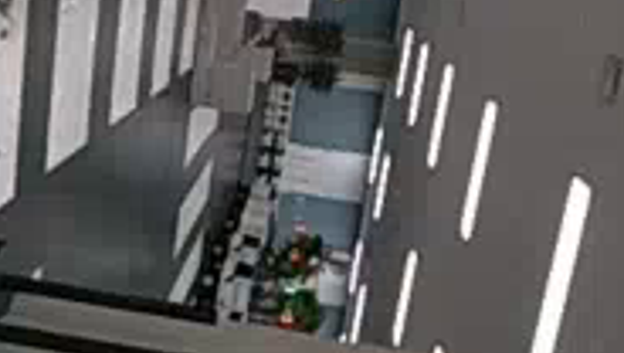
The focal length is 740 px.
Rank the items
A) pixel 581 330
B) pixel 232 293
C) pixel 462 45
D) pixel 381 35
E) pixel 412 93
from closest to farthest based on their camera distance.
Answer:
1. pixel 581 330
2. pixel 462 45
3. pixel 232 293
4. pixel 412 93
5. pixel 381 35

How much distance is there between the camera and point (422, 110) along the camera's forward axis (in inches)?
398.80

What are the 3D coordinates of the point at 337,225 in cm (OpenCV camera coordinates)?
(47.0, 94.5, 1481.1)

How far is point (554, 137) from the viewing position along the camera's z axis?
191.04 inches

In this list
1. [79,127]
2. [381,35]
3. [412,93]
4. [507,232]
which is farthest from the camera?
[381,35]

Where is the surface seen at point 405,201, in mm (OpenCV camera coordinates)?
(1260, 330, 10363)

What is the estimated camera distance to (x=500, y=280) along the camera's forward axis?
5596mm

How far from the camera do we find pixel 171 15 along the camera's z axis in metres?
5.24

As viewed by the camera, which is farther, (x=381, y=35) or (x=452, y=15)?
(x=381, y=35)

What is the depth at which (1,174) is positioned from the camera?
107.77 inches

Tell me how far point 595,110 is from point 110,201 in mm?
2871

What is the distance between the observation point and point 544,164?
498.5 centimetres

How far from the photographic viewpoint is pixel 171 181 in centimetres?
647.4

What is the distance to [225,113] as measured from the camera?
382.95 inches

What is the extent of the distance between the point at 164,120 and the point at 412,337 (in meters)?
4.25

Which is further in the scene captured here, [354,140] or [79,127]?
[354,140]

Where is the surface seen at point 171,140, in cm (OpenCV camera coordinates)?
(-119.0, -30.4, 612.6)

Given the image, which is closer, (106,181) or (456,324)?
(106,181)

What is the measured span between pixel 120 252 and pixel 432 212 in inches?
172.61

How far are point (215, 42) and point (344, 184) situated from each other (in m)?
8.12

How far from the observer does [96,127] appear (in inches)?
152.90

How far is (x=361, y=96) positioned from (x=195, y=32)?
8364 mm

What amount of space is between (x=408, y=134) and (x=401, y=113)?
98.8 centimetres
